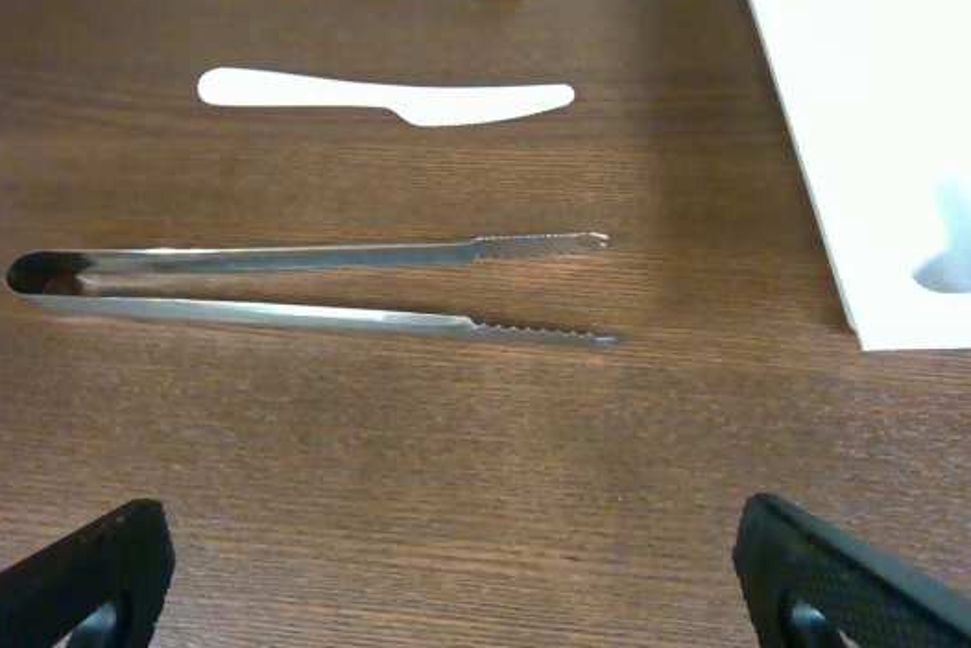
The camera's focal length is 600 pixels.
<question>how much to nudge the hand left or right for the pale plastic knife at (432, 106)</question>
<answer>1.1 cm to the left</answer>
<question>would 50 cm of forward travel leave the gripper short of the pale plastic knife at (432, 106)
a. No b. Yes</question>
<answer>a. No</answer>
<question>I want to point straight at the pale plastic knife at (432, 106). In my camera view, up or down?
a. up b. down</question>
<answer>a. up</answer>
